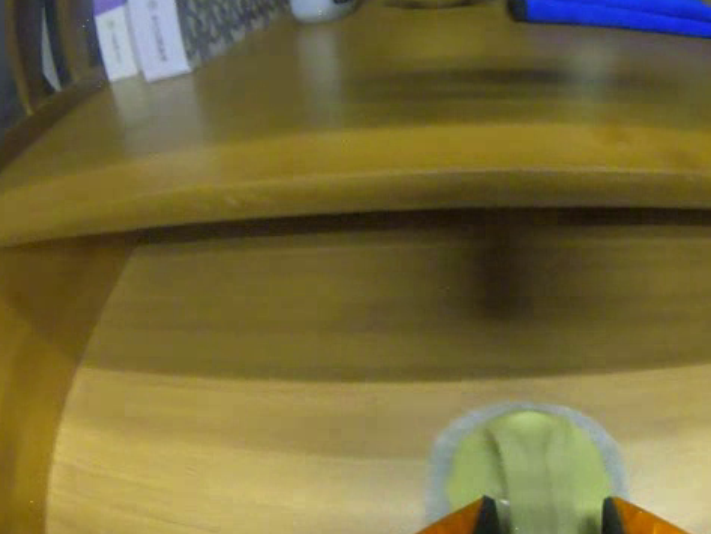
Compare the countertop at [474, 134] with the open drawer at [254, 446]: which one is closer to the camera?
Answer: The countertop, it seems.
I'd like the distance from the camera to the bright royal-blue folded cloth at [623, 8].
Answer: Approximately 8.6 inches.
Which of the surface at [334, 209] or the surface at [239, 36] is the shorter distance from the camera?
Answer: It's the surface at [334, 209].
distance from the open drawer at [254, 446] to the countertop at [474, 134]?
Answer: roughly 6.5 inches
Estimate the distance that separates the bright royal-blue folded cloth at [623, 8] and the surface at [239, 36].
Answer: That's roughly 9.6 inches.
how far the surface at [556, 315] from the surface at [642, 110]
Answer: Roughly 4.7 inches.
Between the surface at [417, 313] and the surface at [642, 110], which is at greater depth?
Answer: The farther one is the surface at [417, 313].
